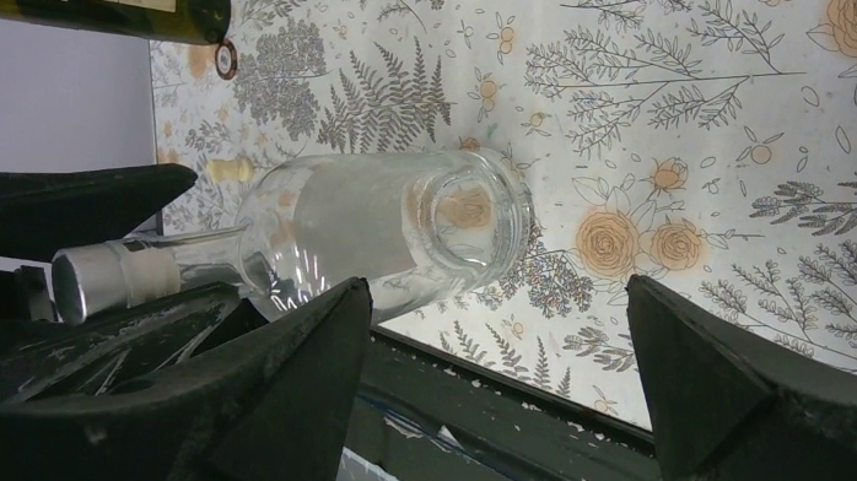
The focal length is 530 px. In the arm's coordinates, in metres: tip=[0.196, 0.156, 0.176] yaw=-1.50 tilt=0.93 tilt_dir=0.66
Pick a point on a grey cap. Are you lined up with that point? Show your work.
Grey cap: at (89, 284)
Where the gripper would land, going straight down: (690, 216)
Gap right in the picture: about -0.127 m
Gap up in the picture: about -0.007 m
Picture right, in the arm's axes = (cos(yaw), sin(yaw)) = (cos(-1.50), sin(-1.50)) = (0.071, -0.997)
Picture up, in the arm's axes = (-sin(yaw), cos(yaw)) = (0.997, 0.071)
Move = gap right * picture right + gap up * picture up = -0.127 * (0.071, -0.997) + (-0.007) * (0.997, 0.071) = (-0.016, 0.126) m
New position = tip + move = (0.196, 0.156) + (-0.016, 0.126) = (0.180, 0.282) m
Length of the move = sqrt((-0.016)^2 + 0.126^2) = 0.127 m
Lined up (within 0.02 m)? 0.127 >= 0.02, so no
